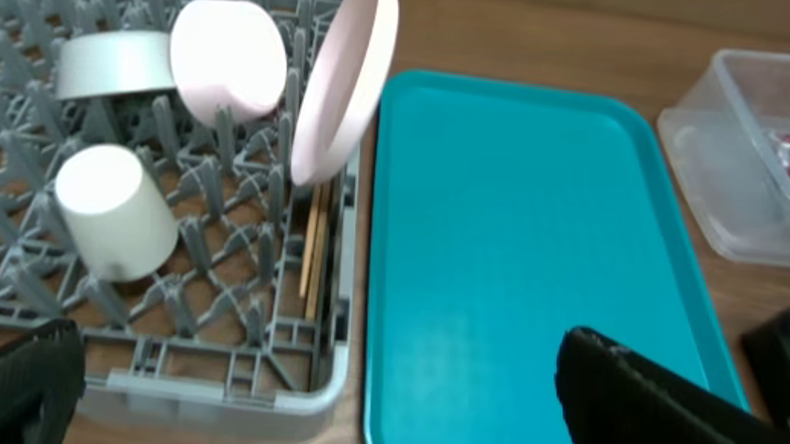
width of the small white cup located at column 119, row 220 - 2.5 inches
the small white cup located at column 119, row 220 max extent - 4.0 inches
estimated depth of the small white cup located at column 119, row 220 - 13.0 inches
